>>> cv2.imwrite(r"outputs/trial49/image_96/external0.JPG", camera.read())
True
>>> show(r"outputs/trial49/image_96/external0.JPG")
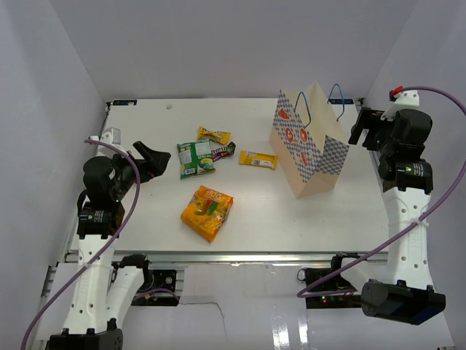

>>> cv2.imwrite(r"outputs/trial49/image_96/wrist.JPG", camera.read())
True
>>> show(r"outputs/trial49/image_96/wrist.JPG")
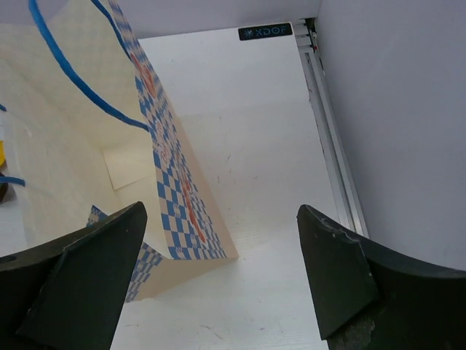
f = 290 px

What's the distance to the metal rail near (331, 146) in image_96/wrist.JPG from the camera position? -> about 51.8 centimeters
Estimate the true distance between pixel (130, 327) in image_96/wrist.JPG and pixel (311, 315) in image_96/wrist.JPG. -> about 27.1 centimeters
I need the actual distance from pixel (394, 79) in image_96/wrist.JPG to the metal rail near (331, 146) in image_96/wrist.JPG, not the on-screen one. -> about 17.0 centimeters
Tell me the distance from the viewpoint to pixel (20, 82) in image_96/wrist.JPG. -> about 27.6 centimeters
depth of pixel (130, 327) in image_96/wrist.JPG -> about 42.3 centimeters
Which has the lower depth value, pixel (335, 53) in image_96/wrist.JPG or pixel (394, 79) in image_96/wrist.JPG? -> pixel (394, 79) in image_96/wrist.JPG
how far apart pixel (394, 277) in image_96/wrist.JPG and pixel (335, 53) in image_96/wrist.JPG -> about 54.2 centimeters
